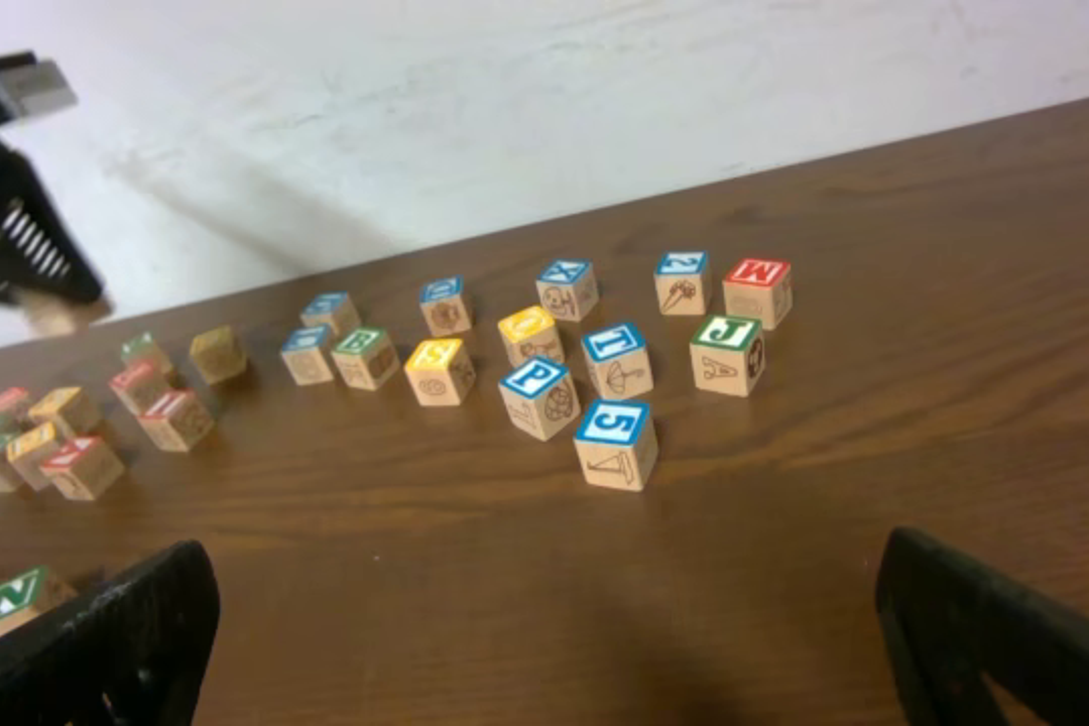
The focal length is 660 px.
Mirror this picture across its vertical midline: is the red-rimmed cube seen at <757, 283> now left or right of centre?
left
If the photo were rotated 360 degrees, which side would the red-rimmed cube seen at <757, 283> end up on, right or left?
right
